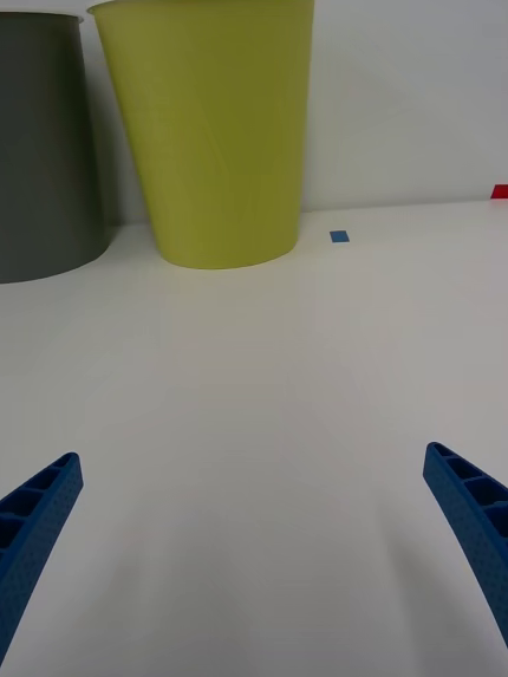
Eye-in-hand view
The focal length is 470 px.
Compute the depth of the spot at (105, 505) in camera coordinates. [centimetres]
Close to 22.4 centimetres.
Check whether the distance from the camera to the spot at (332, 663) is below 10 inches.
Yes.
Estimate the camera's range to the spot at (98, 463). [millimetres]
247 millimetres, roughly.
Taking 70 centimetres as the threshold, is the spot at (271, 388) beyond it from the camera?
No.
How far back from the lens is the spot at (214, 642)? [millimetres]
About 168 millimetres.
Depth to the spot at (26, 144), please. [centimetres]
41.3 centimetres or so.
